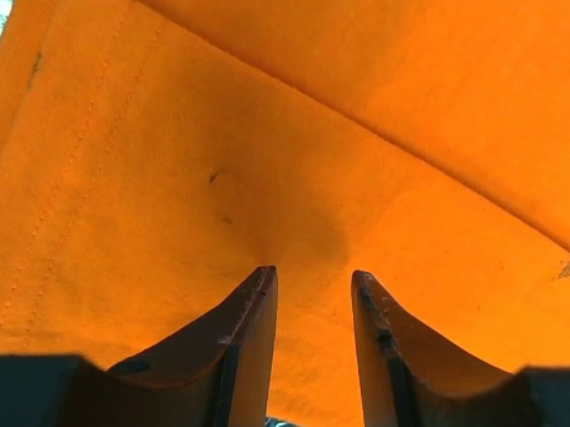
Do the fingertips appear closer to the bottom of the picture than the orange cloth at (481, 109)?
Yes
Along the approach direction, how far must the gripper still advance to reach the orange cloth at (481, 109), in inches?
1.9 inches
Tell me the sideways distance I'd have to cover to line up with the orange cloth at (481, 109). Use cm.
Right 5.4 centimetres
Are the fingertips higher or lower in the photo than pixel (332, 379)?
Higher
